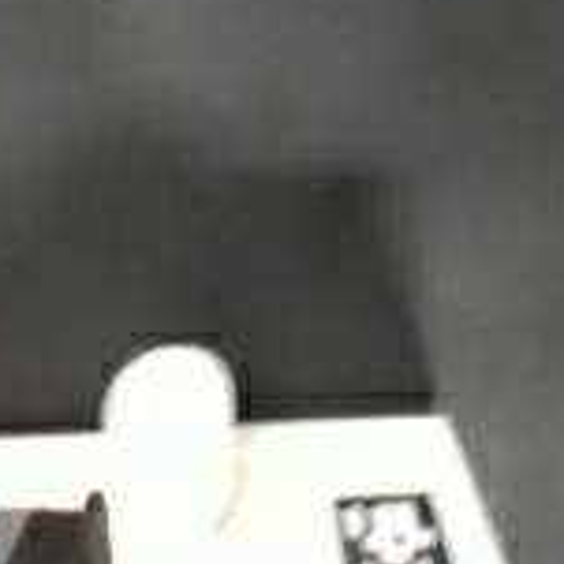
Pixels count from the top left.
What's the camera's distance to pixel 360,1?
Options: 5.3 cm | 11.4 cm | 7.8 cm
11.4 cm

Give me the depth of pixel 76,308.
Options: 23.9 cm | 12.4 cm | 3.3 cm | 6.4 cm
12.4 cm

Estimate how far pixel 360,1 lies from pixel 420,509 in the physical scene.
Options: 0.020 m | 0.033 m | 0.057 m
0.057 m

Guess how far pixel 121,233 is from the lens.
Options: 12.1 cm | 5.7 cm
12.1 cm

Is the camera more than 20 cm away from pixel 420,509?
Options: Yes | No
No

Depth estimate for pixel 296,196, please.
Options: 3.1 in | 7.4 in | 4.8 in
4.8 in

